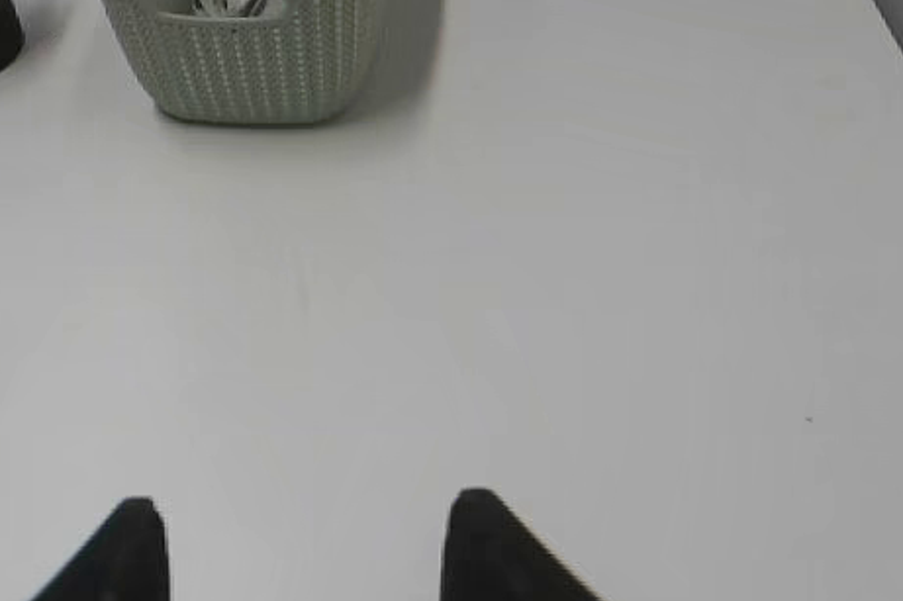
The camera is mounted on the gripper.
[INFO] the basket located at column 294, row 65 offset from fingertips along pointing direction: 0.410 meters
